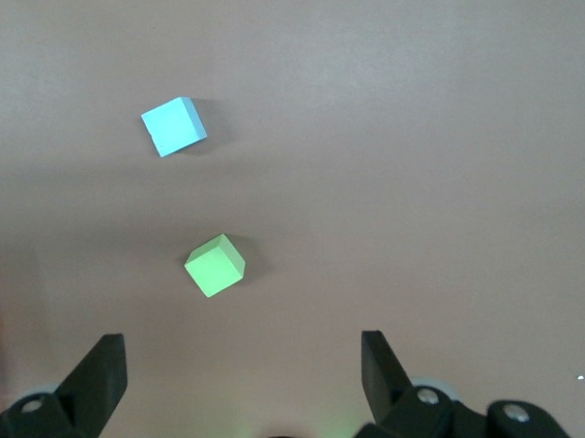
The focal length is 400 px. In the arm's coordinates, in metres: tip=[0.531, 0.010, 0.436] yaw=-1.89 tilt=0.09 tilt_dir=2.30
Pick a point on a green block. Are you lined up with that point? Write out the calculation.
Green block: at (214, 264)
Going straight down, the gripper lands at: (275, 173)
Offset right in the picture ≈ -0.084 m
Offset up in the picture ≈ -0.119 m
Picture right, in the arm's axes = (cos(yaw), sin(yaw)) = (cos(-1.89), sin(-1.89)) = (-0.314, -0.949)
Picture up, in the arm's axes = (-sin(yaw), cos(yaw)) = (0.949, -0.314)
Move = offset right · picture right + offset up · picture up = -0.084 · (-0.314, -0.949) + (-0.119) · (0.949, -0.314) = (-0.087, 0.117) m
Target = tip + move = (0.531, 0.010) + (-0.087, 0.117) = (0.444, 0.127) m
Length of the move = √((-0.087)² + 0.117²) = 0.146 m
Lined up (within 0.02 m)? 0.146 ≥ 0.02, so no
